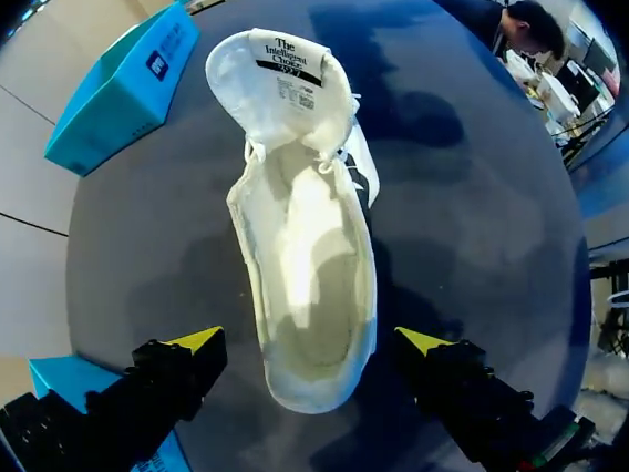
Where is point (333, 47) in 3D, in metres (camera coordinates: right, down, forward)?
(0.033, -0.310, 0.291)

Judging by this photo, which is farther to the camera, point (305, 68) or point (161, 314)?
point (161, 314)

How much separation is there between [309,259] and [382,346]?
0.107m

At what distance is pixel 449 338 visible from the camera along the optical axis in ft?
0.605

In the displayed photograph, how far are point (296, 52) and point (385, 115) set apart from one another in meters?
0.206

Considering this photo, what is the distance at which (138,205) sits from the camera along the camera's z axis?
0.897 ft

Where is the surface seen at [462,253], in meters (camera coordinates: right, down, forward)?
(0.148, 0.016, 0.201)

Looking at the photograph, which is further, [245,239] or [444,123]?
[444,123]

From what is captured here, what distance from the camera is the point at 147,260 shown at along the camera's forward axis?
250 mm

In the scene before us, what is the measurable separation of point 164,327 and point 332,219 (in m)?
0.236

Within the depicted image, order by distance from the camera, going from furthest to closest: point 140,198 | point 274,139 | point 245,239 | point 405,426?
point 140,198
point 405,426
point 274,139
point 245,239

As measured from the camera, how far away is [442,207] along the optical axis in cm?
21.4

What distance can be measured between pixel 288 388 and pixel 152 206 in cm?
29.6

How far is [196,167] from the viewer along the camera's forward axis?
0.268m

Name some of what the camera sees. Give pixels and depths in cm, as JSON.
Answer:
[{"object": "tongue", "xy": [285, 71], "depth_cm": 9.2}]

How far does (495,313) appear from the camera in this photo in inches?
7.12

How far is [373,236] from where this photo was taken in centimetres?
21.7

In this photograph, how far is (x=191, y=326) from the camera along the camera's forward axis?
223 millimetres
